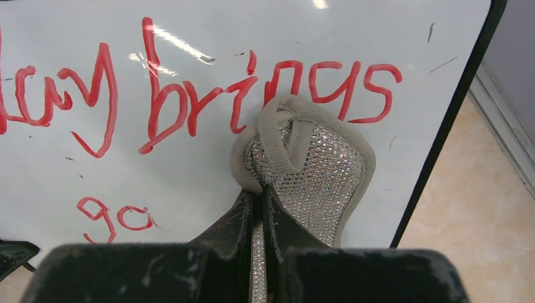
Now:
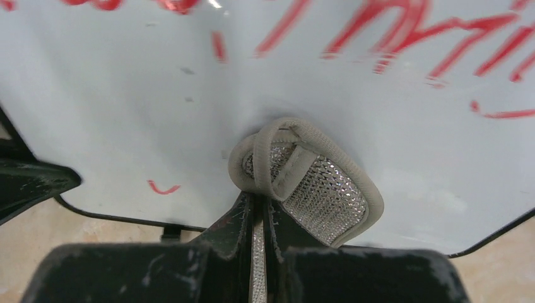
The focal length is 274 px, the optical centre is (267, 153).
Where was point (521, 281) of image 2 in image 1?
[480, 265]
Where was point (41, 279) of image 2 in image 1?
on the gripper
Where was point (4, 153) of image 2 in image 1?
out of view
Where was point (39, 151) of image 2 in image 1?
[5, 231]
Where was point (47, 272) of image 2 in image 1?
on the gripper
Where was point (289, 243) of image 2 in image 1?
on the gripper
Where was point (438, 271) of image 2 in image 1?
on the gripper
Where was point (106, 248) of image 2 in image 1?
on the gripper
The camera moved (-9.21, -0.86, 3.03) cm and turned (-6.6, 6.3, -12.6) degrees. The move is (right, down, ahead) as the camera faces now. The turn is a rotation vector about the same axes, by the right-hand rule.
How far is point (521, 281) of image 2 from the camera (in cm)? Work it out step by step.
Match in image 1: (480, 265)
Lens distortion: small
Without the rotation = (480, 265) rotated by (6.6, -6.3, 12.6) degrees = (405, 259)
Disparity in x = 405 - 521 = -116 px
Pixels from centre = 405 - 267 = 138 px
Depth = (focal length * move right - pixels from centre * move ahead) / disparity = (274 * (-9.21) - 138 * 3.03) / (-116) = (-2523.54 - 418.14) / (-116) = -2941.68 / (-116) = 25.4 cm
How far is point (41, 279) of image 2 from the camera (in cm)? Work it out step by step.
Match in image 1: it moves with the camera, so can't triangulate
Estimated depth ≈ 3.0 cm
